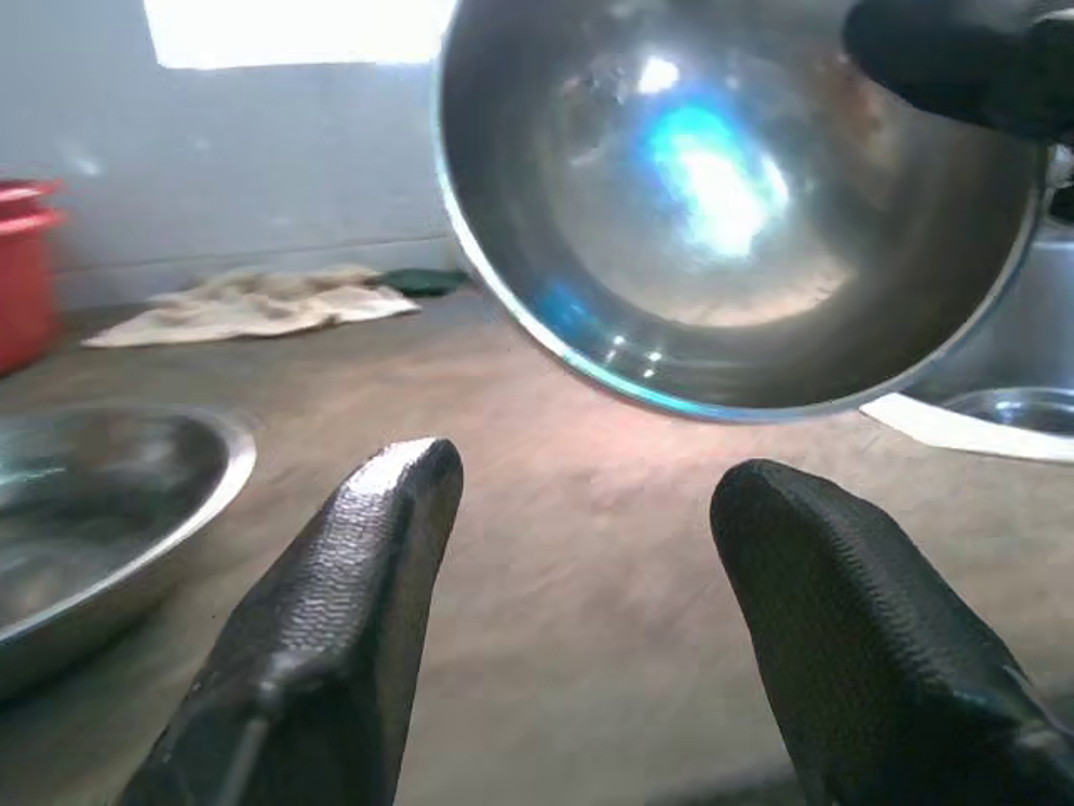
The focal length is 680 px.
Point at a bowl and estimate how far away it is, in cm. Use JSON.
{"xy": [710, 217], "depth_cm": 19.9}
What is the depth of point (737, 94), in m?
0.197
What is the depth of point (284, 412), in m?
0.365
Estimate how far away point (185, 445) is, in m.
0.250
